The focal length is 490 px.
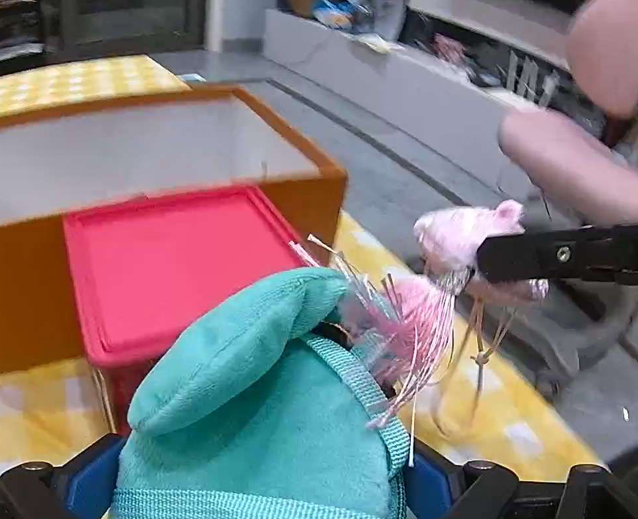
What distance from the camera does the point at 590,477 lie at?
83mm

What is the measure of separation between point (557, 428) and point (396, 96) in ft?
5.818

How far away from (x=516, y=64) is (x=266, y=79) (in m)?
1.187

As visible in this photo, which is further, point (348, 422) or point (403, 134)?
point (403, 134)

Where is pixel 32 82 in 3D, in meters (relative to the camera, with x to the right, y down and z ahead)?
(-0.535, -0.363, 0.791)

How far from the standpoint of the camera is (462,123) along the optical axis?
1.671m

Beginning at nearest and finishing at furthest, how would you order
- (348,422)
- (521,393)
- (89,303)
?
(348,422) < (89,303) < (521,393)

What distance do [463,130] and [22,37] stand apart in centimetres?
218.7

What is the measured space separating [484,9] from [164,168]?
1725 millimetres

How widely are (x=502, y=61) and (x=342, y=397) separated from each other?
1.919 metres

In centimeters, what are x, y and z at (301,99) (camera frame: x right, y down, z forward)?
(-6.2, -70.2, 207.7)

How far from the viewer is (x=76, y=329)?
11.21 inches

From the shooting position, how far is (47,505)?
0.225 ft

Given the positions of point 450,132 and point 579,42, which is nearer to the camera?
point 579,42

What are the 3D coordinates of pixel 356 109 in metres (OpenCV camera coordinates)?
(0.170, -0.646, 2.057)

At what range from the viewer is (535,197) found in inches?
57.61

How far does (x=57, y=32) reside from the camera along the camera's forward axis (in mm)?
2185

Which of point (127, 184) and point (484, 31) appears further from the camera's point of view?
point (484, 31)

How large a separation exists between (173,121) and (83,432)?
0.308m

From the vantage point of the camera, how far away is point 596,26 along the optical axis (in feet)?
2.896

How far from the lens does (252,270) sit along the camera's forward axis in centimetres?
22.6

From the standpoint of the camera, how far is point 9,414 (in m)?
0.249

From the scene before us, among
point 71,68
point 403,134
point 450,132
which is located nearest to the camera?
point 71,68
